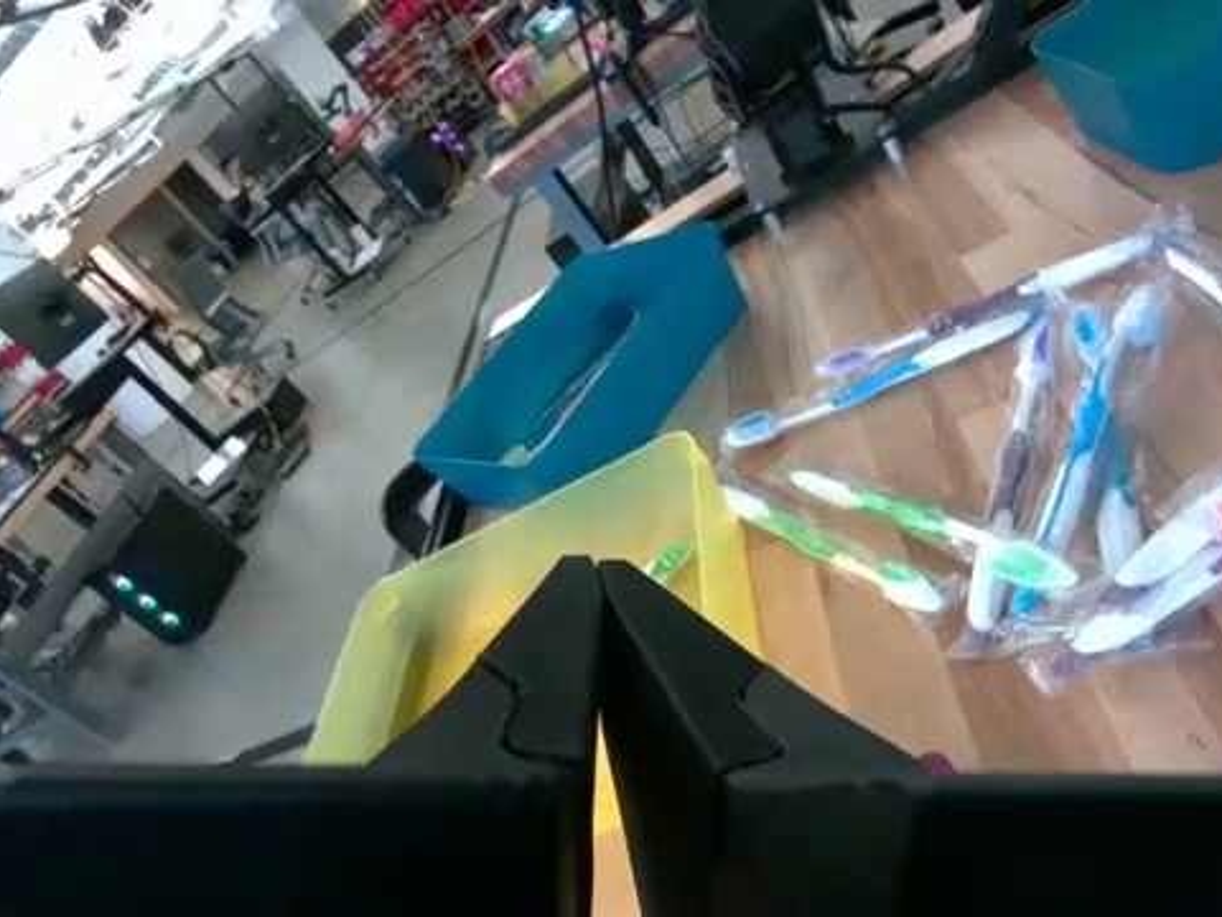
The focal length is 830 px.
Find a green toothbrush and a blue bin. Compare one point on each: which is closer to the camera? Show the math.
Green toothbrush: pixel (1029, 569), depth ≈ 32.0 cm
Blue bin: pixel (533, 398), depth ≈ 78.6 cm
Compare the depths: 32.0 < 78.6
Closer: green toothbrush
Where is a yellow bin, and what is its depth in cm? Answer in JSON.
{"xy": [645, 505], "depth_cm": 50.1}
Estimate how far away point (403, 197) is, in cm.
638.7
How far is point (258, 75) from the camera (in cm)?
572.4
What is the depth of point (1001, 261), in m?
0.506
